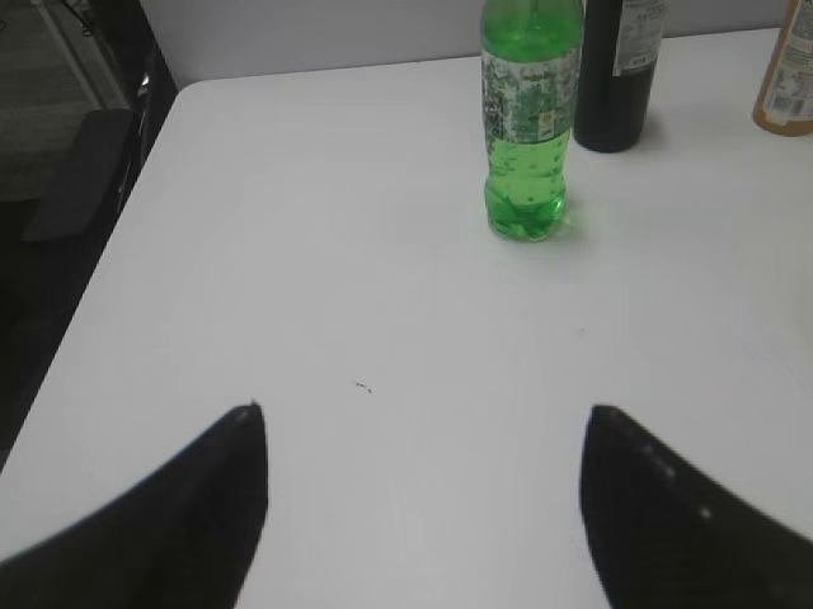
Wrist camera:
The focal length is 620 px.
Check the distance from my fingertips to the sprite. Use millimetres. Roughly is fine.
Answer:
about 306 millimetres
